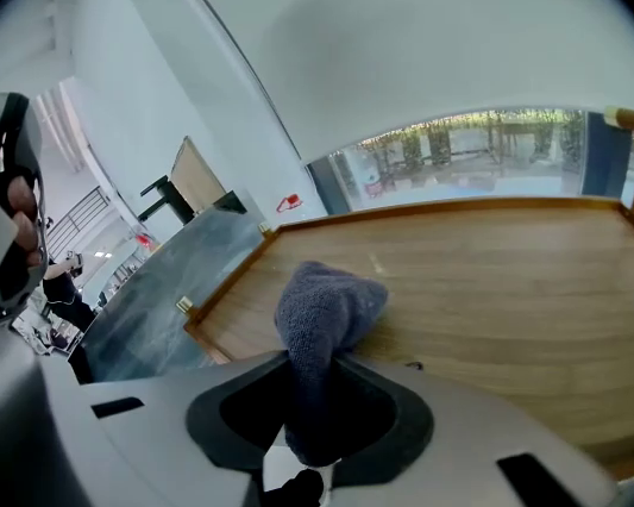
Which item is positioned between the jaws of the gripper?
A piece of cloth
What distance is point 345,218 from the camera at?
12.6 inches
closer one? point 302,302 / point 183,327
point 302,302
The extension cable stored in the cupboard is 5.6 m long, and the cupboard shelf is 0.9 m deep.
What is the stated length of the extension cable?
5.6 m
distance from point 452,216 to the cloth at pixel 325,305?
8.9 inches
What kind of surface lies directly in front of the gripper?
A wooden tabletop with a raised edge
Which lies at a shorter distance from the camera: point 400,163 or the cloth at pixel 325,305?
the cloth at pixel 325,305
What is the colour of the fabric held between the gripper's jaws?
Dark greyish blue
